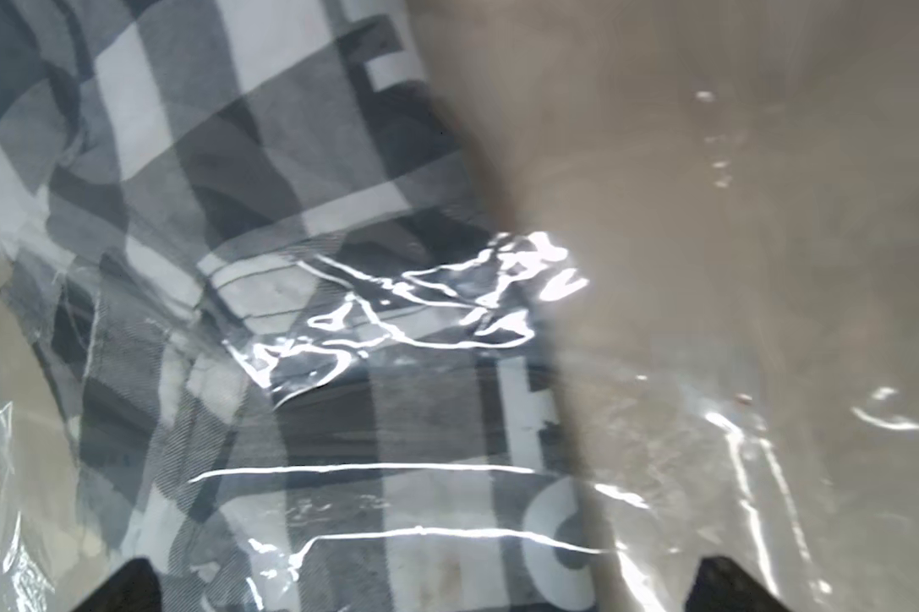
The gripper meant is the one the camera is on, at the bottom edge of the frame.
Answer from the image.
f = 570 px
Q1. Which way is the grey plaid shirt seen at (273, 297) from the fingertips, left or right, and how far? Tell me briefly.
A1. Should be 0.05 meters to the left.

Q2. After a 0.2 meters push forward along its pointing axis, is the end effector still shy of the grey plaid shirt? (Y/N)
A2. N

